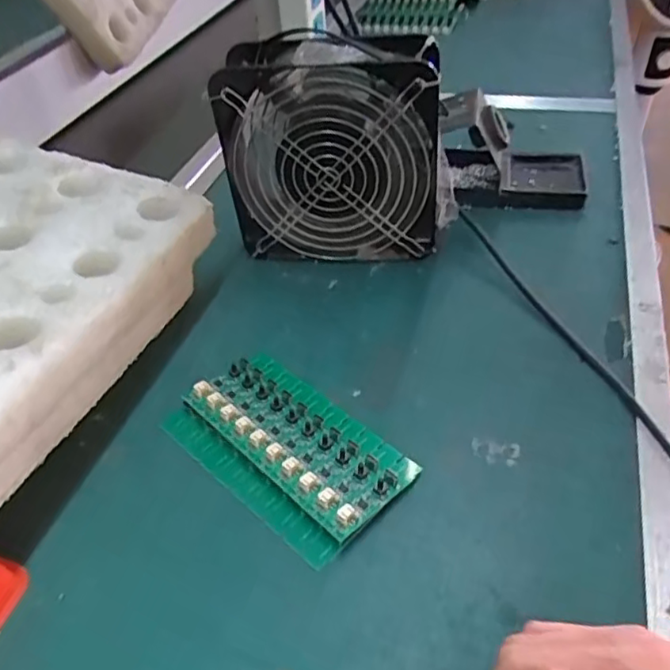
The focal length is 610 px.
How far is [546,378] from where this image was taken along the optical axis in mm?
378

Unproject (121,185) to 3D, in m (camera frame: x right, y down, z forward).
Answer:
(-0.147, -0.103, 0.417)

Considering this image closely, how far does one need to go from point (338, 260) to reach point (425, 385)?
14.1 cm

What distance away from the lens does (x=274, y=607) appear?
28.4 cm

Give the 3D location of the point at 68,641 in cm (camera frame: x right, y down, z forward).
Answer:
(-12.4, 14.3, 28.4)

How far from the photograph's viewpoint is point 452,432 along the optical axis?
1.154 feet

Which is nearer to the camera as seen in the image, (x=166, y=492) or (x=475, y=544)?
(x=475, y=544)

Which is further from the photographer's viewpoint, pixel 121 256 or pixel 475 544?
pixel 121 256

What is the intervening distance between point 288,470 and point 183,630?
0.090 m

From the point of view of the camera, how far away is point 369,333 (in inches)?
16.21

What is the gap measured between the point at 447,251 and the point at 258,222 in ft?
0.475

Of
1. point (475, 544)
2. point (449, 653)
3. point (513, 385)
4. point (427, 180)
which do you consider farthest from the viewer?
point (427, 180)

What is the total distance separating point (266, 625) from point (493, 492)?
0.434ft

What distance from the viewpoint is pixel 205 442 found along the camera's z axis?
1.175 ft

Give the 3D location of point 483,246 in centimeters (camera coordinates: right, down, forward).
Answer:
(11.1, -6.6, 45.3)

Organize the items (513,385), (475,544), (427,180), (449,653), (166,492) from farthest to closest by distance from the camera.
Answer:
(427,180) > (513,385) > (166,492) > (475,544) > (449,653)

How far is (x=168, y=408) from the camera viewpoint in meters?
0.378

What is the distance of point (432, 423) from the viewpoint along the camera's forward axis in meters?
0.359

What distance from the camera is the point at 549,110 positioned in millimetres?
642

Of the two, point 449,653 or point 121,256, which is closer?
point 449,653

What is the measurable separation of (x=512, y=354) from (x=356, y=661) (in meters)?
0.210

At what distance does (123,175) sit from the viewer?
0.428m

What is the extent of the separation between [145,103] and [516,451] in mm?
608
